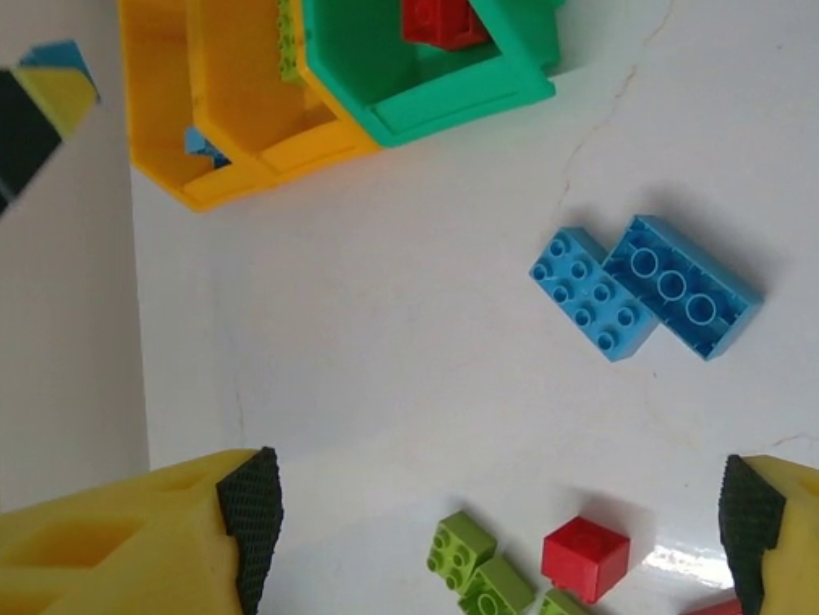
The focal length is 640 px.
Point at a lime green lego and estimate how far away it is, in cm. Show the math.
Location: (460, 546)
Endpoints: (438, 573), (478, 524)
Size in pixels = √((478 − 438)² + (573 − 524)²) = 63 px
Real size ≈ 3.7 cm
Depth = focal length × real size ÷ size in pixels = 640 × 3.7 ÷ 63 = 37.6 cm
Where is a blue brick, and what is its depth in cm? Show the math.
Location: (609, 314)
Endpoints: (550, 244), (641, 343)
Size in pixels = √((641 − 550)² + (343 − 244)²) = 134 px
Real size ≈ 6.4 cm
Depth = focal length × real size ÷ size in pixels = 640 × 6.4 ÷ 134 = 30.6 cm
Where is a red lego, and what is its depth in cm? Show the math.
Location: (583, 554)
Endpoints: (545, 539), (620, 577)
Size in pixels = √((620 − 545)² + (577 − 539)²) = 84 px
Real size ≈ 4.0 cm
Depth = focal length × real size ÷ size in pixels = 640 × 4.0 ÷ 84 = 30.5 cm
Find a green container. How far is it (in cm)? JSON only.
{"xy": [386, 83], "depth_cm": 37.1}
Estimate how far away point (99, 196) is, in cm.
73.5
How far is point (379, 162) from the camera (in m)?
0.42
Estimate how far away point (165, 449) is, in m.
0.65
